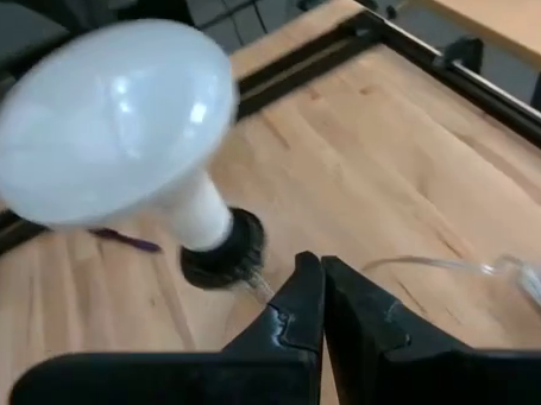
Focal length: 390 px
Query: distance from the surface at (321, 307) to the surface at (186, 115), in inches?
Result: The distance is about 3.9 in.
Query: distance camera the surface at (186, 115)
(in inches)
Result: About 5.8 in.
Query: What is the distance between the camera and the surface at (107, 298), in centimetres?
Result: Close to 48.8 cm.
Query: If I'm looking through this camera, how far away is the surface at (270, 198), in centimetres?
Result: 50.3 cm or so.
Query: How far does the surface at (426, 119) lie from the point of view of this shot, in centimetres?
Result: Maybe 50.2 cm.
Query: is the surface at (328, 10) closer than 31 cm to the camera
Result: No
